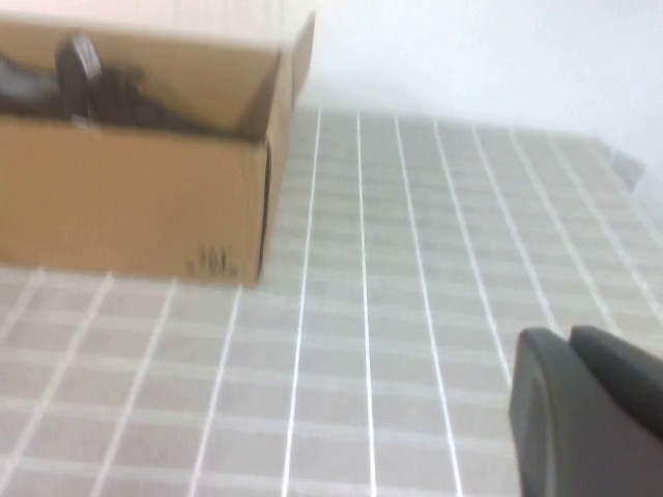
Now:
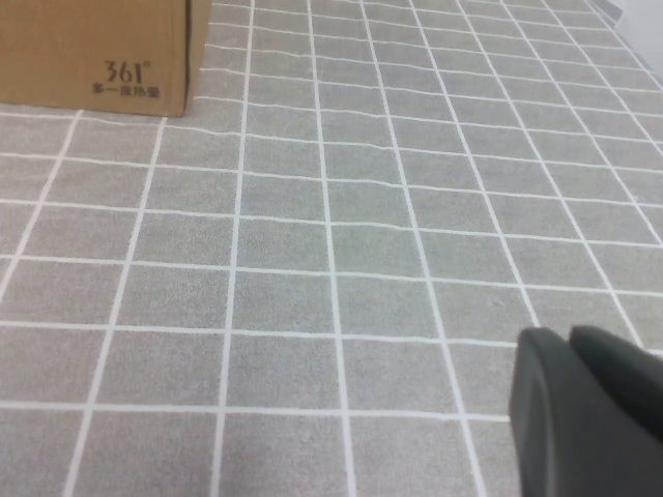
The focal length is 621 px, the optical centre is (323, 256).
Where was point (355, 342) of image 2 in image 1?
out of view
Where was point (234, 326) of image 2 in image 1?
out of view
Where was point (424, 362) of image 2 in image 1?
out of view
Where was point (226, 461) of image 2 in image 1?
out of view
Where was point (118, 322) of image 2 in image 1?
out of view
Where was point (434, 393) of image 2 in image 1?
out of view
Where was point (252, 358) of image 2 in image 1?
out of view
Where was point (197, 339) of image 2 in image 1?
out of view
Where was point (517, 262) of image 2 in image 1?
hidden
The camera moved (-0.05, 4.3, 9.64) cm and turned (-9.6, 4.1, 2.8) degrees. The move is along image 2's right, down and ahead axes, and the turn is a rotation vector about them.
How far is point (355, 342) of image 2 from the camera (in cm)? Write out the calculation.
Match in image 1: out of view, so can't triangulate
Estimated depth ≈ 33.1 cm
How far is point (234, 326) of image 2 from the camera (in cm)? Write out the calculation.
Match in image 1: out of view, so can't triangulate
Estimated depth ≈ 32.7 cm
